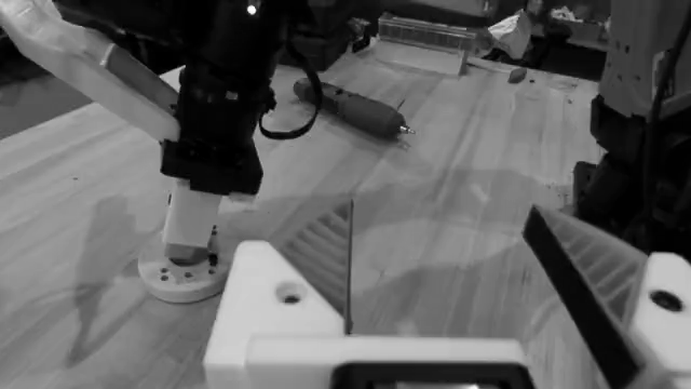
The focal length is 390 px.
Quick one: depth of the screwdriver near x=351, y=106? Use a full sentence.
The distance from the camera to the screwdriver near x=351, y=106 comes out to 0.585 metres.

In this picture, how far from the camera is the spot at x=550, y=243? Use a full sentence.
The depth of the spot at x=550, y=243 is 0.176 metres.

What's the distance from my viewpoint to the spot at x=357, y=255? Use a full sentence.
The z-distance from the camera to the spot at x=357, y=255 is 0.394 metres.

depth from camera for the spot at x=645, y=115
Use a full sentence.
In camera coordinates, the spot at x=645, y=115 has a depth of 0.338 metres.

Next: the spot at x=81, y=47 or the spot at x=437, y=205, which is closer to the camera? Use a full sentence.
Between the spot at x=81, y=47 and the spot at x=437, y=205, the one that comes first in depth is the spot at x=81, y=47.

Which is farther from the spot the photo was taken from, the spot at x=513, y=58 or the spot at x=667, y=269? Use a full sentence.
Looking at the spot at x=513, y=58 and the spot at x=667, y=269, the one further back is the spot at x=513, y=58.

